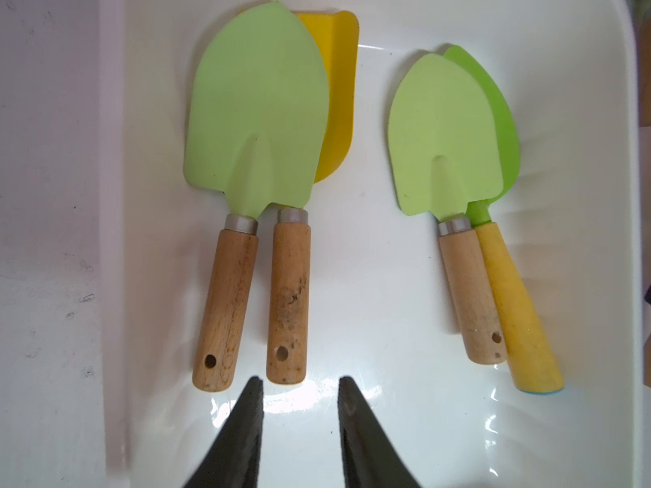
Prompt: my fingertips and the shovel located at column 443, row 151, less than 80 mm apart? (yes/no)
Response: no

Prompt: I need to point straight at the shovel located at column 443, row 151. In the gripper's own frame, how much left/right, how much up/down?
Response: right: 96 mm / up: 55 mm

